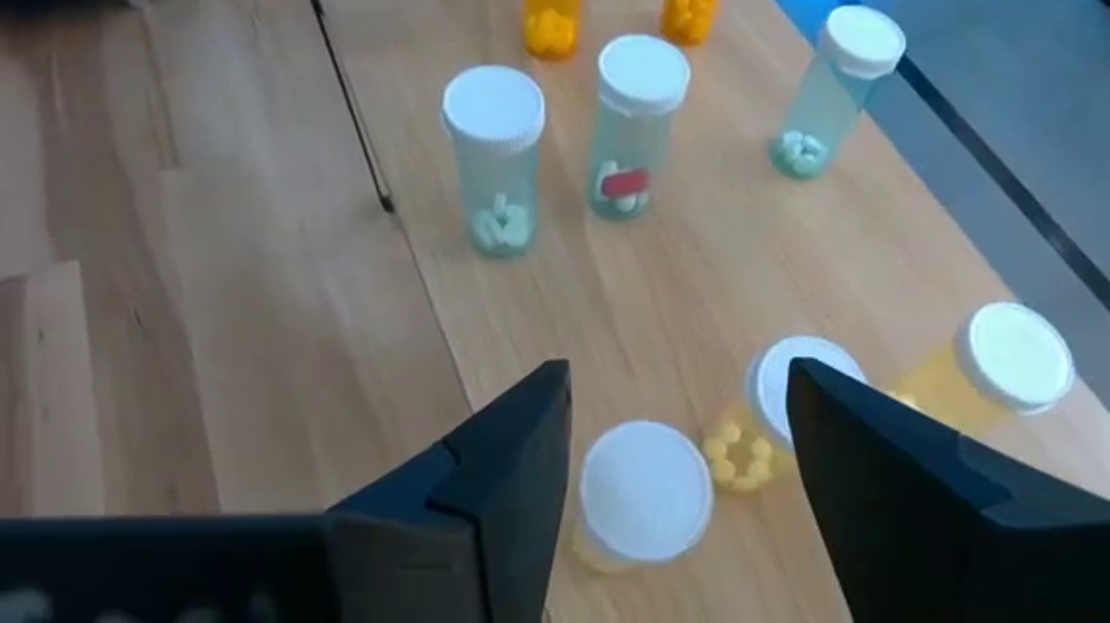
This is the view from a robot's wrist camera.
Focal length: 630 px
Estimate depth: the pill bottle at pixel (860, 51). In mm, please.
197

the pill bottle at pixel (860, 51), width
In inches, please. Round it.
1

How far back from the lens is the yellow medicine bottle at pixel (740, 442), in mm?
187

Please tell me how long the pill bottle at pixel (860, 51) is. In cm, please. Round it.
6

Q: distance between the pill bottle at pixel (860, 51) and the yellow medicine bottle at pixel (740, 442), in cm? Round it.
13

